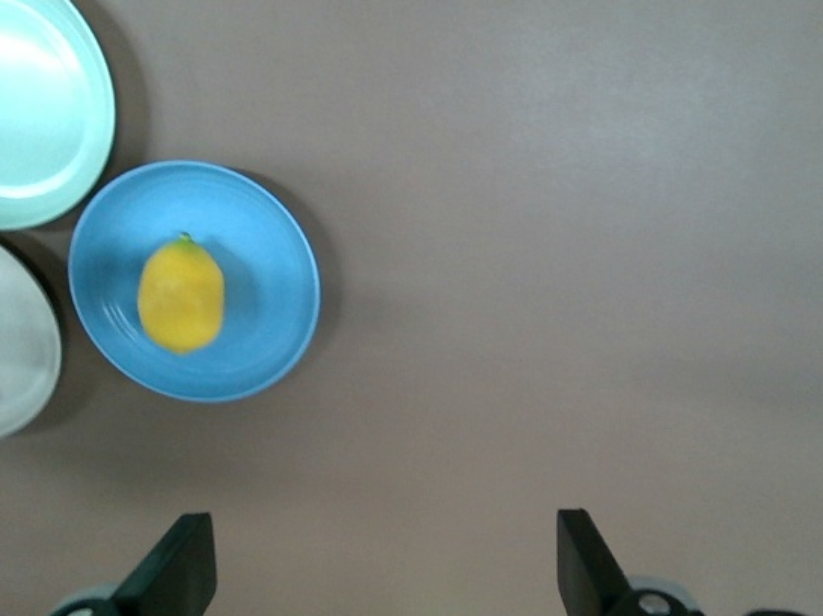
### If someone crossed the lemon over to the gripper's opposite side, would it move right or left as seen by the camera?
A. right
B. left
A

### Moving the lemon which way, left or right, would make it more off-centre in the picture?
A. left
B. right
A

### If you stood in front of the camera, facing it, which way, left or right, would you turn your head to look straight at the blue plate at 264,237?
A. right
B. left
A

